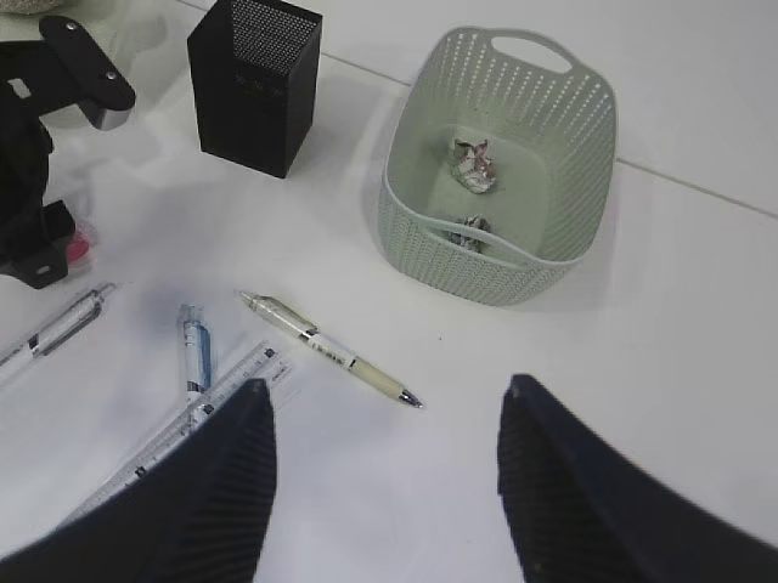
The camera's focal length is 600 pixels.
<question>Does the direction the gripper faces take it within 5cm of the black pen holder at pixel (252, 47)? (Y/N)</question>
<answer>N</answer>
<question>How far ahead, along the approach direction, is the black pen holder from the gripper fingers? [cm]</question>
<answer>I'd say 40.3cm.</answer>
